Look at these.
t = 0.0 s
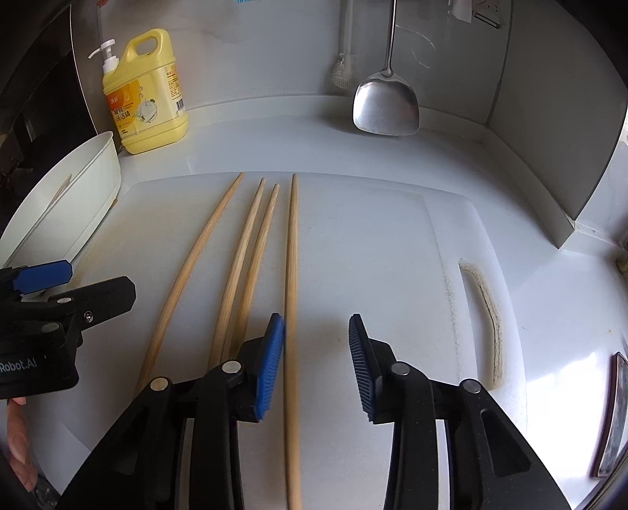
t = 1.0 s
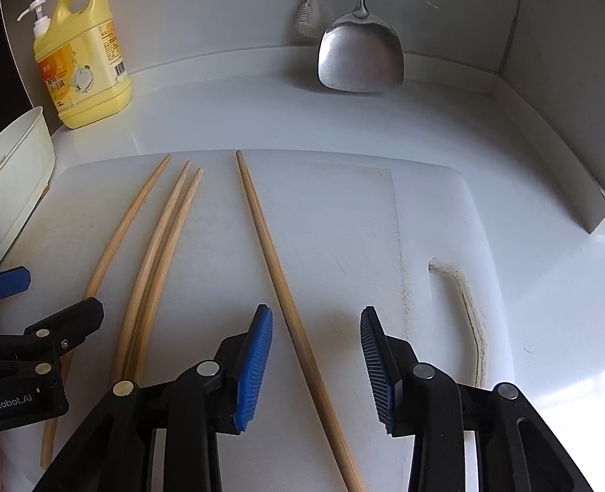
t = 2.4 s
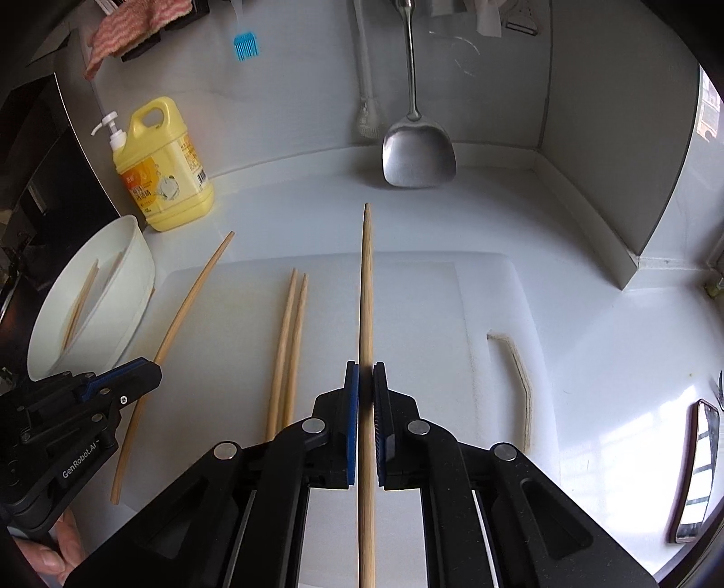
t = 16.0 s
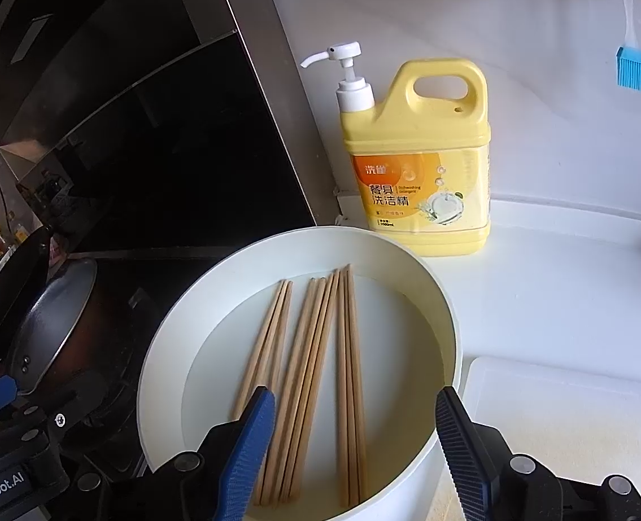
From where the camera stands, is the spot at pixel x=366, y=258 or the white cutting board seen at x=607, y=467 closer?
The white cutting board seen at x=607, y=467, I think.
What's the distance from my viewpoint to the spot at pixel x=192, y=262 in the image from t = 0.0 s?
I'd say 15.5cm.
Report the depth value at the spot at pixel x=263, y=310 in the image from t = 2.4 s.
23.3cm, roughly.
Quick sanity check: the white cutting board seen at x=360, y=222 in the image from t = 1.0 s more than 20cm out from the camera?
no
